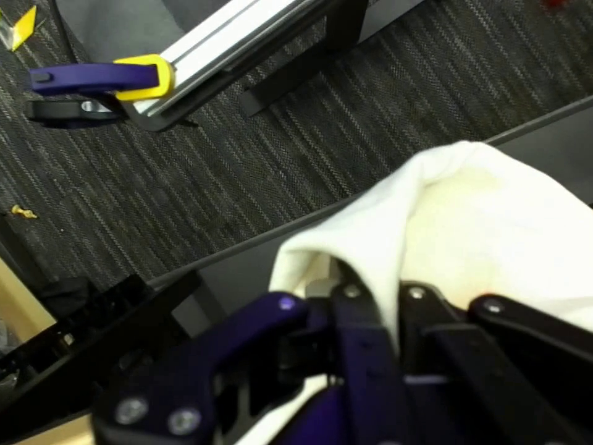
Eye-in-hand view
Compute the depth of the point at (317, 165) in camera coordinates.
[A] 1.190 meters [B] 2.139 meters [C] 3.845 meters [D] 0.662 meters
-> A
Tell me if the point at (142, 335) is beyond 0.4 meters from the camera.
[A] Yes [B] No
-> A
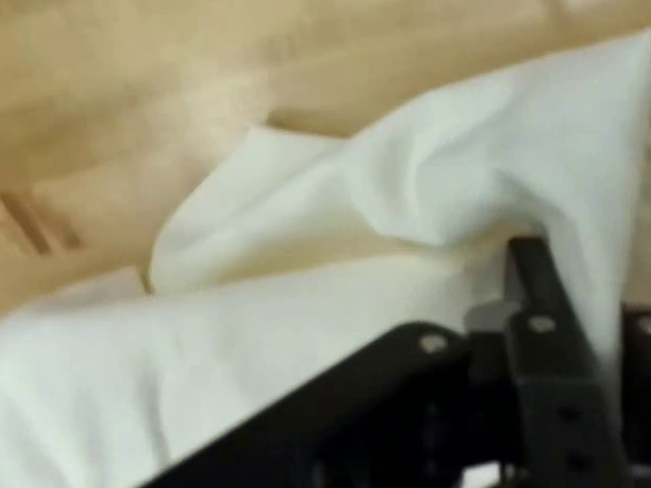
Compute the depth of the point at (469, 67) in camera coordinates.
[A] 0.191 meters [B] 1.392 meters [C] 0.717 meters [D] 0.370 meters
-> A
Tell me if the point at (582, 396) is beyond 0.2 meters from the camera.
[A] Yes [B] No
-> B
